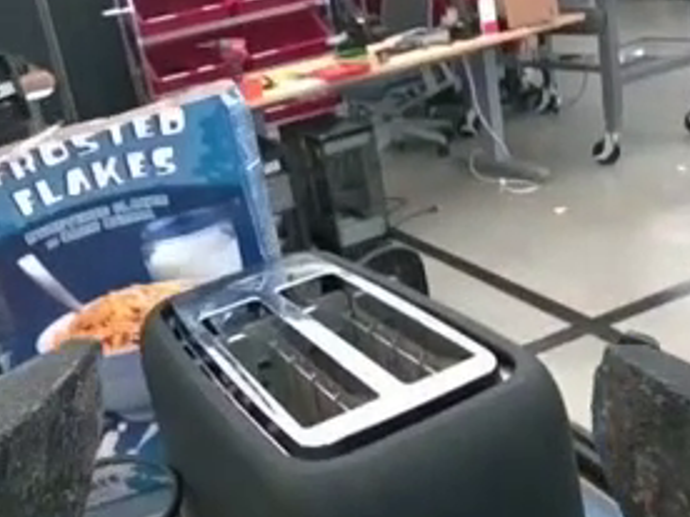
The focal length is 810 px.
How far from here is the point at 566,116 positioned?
14.722 feet

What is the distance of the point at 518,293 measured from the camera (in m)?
2.637

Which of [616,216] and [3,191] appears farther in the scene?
[616,216]

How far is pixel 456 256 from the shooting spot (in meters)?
2.997

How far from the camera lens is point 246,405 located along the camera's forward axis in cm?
33.3

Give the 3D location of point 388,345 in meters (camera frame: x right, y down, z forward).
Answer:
(0.018, 0.039, 0.364)

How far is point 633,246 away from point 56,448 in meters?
2.917

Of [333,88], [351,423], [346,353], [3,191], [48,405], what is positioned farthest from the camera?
[333,88]

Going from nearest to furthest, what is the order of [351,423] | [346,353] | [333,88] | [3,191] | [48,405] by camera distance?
[48,405] < [351,423] < [346,353] < [3,191] < [333,88]

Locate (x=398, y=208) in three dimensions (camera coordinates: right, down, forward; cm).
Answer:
(22.8, -22.4, 361.9)

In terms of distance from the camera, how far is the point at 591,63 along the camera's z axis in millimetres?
3818

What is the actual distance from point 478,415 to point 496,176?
3564 mm

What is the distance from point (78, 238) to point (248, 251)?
0.115 m

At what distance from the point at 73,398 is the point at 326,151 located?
298.9cm

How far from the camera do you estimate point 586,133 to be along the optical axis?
162.68 inches

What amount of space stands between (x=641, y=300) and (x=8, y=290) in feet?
7.243

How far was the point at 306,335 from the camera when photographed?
0.377 meters

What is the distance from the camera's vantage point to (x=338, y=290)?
16.78 inches

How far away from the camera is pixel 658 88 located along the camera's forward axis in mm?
4658

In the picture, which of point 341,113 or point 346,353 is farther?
point 341,113

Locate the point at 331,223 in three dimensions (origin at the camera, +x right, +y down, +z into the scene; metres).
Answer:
(-0.061, -0.137, 3.130)

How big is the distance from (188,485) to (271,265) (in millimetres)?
130

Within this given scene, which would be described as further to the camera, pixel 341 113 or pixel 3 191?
pixel 341 113
